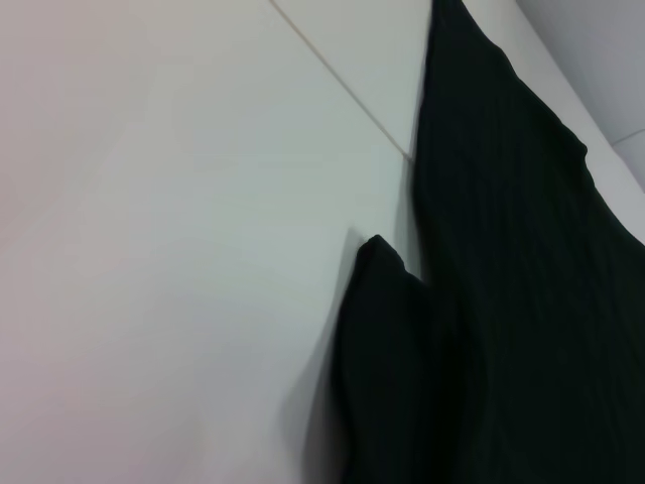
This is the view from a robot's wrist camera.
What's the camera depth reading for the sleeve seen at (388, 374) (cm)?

~26.1 cm

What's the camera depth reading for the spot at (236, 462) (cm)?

~18.6 cm

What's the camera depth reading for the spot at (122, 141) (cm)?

~20.3 cm

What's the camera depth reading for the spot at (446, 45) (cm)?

~50.2 cm

